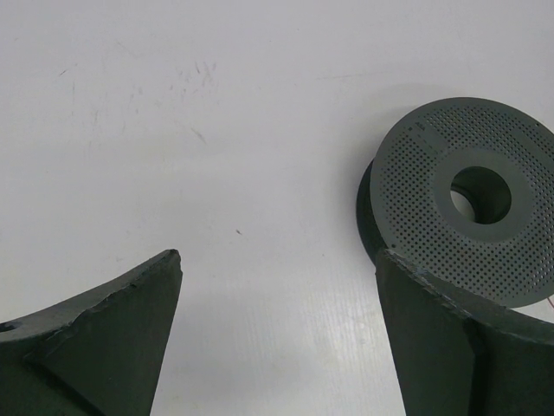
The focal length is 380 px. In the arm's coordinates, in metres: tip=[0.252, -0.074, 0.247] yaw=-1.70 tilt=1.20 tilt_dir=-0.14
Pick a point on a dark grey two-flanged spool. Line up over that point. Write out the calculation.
Dark grey two-flanged spool: at (510, 259)
Spot straight below the gripper: (278, 306)
Gap right in the picture: about 0.196 m
Gap up in the picture: about 0.034 m
Picture right, in the arm's axes = (cos(yaw), sin(yaw)) = (cos(-1.70), sin(-1.70)) = (-0.129, -0.992)
Picture up, in the arm's axes = (-sin(yaw), cos(yaw)) = (0.992, -0.129)
Move = gap right * picture right + gap up * picture up = 0.196 * (-0.129, -0.992) + 0.034 * (0.992, -0.129) = (0.008, -0.199) m
New position = tip + move = (0.252, -0.074) + (0.008, -0.199) = (0.260, -0.273) m
Distance to move = sqrt(0.008^2 + (-0.199)^2) = 0.199 m
Lined up before the move (within 0.02 m)? 0.199 >= 0.02, so no
